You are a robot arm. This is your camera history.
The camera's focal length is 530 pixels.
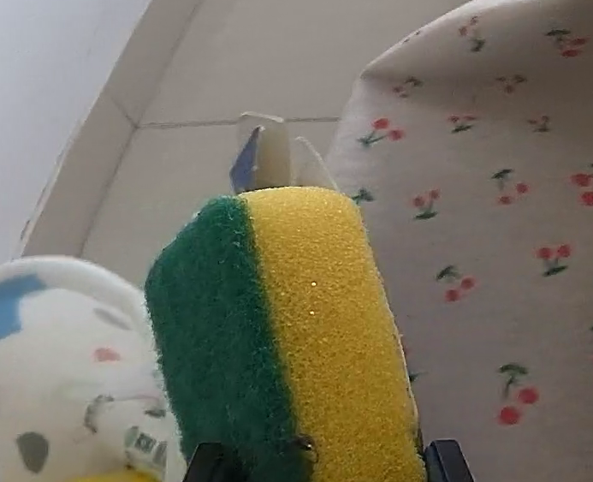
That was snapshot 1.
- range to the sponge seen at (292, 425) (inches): 3.8
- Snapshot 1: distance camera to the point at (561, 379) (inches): 6.7
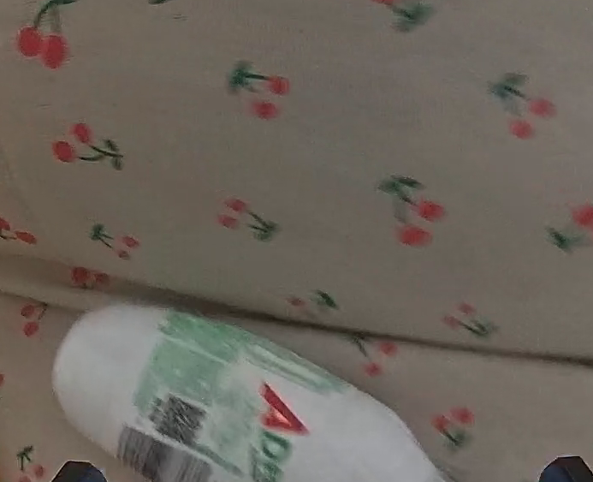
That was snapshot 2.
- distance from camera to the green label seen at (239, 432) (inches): 5.6
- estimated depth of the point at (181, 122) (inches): 5.4
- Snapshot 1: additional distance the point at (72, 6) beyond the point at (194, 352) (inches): 20.3
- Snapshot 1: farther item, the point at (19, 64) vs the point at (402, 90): point at (19, 64)
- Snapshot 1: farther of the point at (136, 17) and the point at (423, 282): point at (136, 17)
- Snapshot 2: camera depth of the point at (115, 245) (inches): 6.7
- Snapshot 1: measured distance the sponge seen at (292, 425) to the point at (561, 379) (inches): 4.5
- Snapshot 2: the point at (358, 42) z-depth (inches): 4.6
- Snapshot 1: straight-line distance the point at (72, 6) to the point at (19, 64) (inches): 4.6
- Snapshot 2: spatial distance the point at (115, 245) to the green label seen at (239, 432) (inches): 2.7
